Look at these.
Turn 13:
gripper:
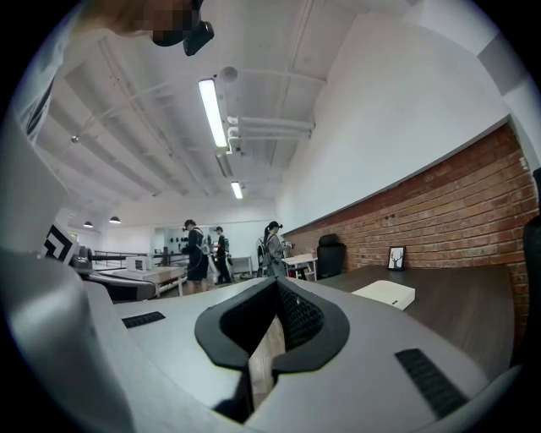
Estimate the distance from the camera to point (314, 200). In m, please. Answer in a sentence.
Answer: Its depth is about 1.99 meters.
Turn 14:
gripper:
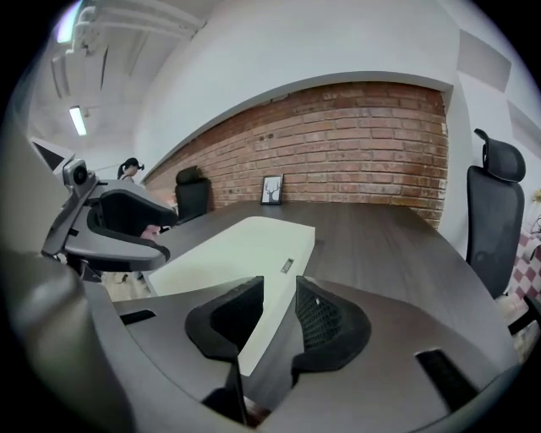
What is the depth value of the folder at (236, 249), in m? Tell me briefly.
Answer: About 0.25 meters.
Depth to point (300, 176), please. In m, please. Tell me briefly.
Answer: Approximately 0.75 meters.
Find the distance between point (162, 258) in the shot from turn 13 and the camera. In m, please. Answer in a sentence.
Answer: It's 3.68 meters away.
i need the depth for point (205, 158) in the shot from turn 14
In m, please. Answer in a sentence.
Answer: It's about 1.08 meters away.
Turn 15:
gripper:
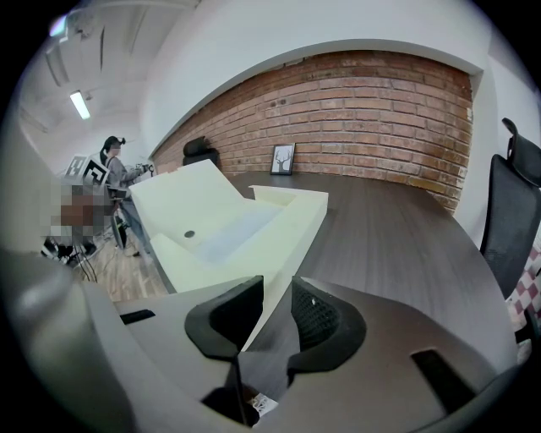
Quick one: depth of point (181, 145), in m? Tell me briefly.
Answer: Approximately 1.40 meters.
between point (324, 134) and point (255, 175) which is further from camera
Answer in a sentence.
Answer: That's point (255, 175).
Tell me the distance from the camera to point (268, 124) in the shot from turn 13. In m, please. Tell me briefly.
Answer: About 1.62 meters from the camera.
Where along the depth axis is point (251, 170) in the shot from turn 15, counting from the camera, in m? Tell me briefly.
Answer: Somewhere near 0.98 meters.
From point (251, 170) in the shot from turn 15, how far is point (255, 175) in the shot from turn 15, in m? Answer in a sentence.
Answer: It comes to 0.18 meters.
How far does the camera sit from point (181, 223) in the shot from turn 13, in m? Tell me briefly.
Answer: 4.36 meters.
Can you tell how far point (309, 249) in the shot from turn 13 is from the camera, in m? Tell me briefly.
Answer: Looks like 2.64 meters.
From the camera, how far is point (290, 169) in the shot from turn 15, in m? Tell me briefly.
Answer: Roughly 0.73 meters.
